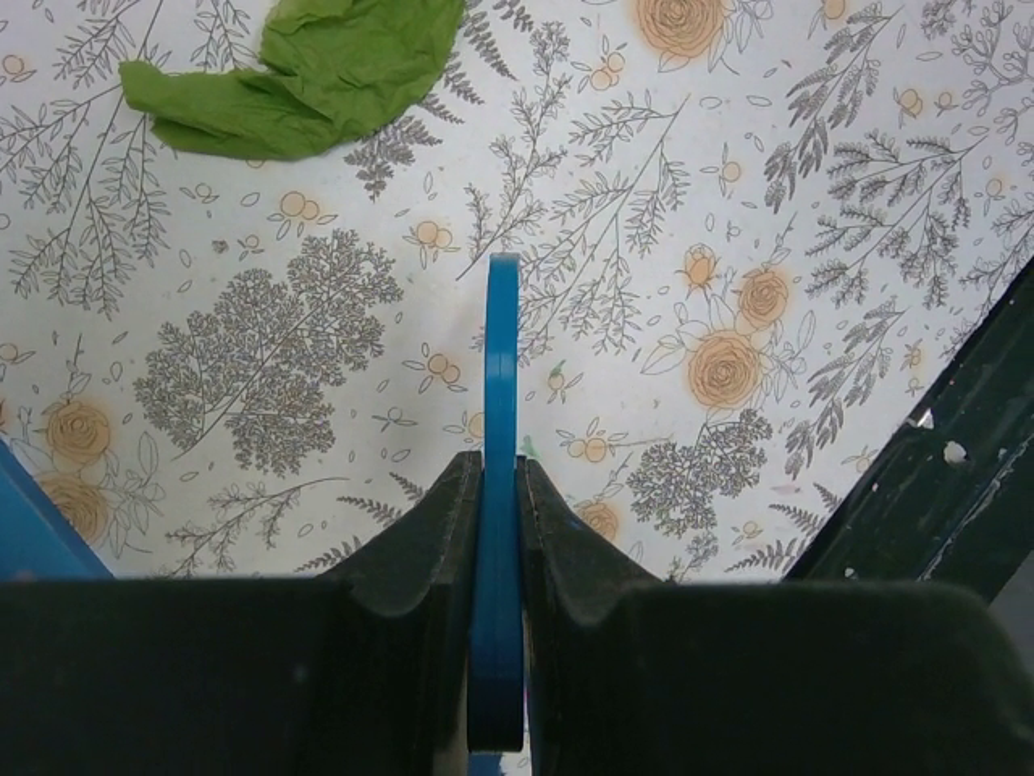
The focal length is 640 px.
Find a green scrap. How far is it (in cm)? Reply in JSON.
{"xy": [349, 63], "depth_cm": 26.0}
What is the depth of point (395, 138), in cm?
28.0
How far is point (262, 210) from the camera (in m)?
0.277
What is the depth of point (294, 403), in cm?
29.6
